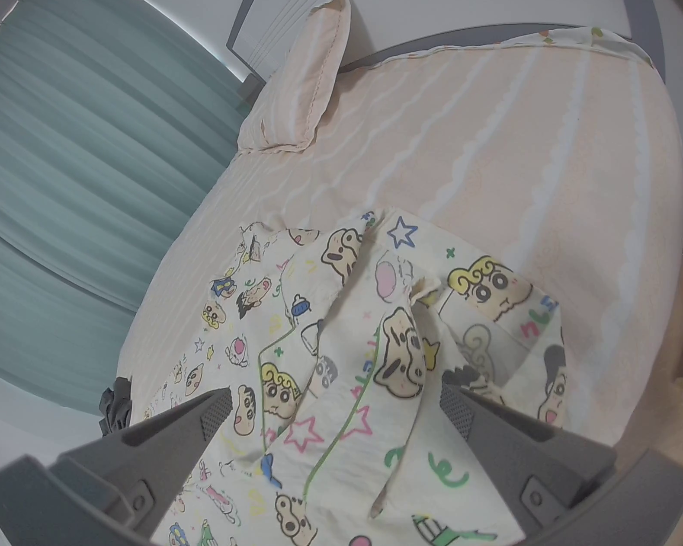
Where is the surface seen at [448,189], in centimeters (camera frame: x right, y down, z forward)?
(9.6, -7.5, 18.3)

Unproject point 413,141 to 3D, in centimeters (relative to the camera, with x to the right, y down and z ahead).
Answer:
(8.7, -15.7, 24.0)

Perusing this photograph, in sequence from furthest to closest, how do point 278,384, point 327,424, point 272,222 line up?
point 272,222 → point 278,384 → point 327,424

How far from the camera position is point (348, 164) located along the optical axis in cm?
29.4

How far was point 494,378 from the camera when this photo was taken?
0.102 metres

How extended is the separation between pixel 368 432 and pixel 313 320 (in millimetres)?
91

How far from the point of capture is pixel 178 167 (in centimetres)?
114.2

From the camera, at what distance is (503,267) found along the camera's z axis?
0.114 m

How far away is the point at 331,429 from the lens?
0.121 metres

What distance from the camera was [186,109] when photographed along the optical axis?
3.372ft

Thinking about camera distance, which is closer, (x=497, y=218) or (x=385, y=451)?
(x=385, y=451)

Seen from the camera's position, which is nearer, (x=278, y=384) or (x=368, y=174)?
(x=278, y=384)

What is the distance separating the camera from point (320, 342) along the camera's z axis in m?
0.172

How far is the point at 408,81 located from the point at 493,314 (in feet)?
1.423

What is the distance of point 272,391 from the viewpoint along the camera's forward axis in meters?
0.168

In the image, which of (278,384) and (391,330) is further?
(278,384)

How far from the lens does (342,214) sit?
23.7 cm

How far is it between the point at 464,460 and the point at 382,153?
298 millimetres

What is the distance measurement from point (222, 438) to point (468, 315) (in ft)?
0.835

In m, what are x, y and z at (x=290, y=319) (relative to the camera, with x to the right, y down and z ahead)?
(-0.050, 0.046, 0.212)

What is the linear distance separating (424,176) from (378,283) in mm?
120

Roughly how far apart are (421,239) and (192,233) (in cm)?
91.5

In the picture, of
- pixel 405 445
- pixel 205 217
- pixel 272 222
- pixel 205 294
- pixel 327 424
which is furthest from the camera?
pixel 205 217
